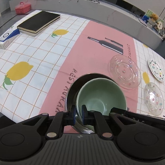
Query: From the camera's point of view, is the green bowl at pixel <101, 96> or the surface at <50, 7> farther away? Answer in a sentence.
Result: The surface at <50, 7> is further.
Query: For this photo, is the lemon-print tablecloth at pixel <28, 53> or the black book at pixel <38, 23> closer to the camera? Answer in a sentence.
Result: The lemon-print tablecloth is closer to the camera.
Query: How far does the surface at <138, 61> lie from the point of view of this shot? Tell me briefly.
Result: Roughly 0.399 m.
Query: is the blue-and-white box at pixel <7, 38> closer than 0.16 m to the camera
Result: Nope
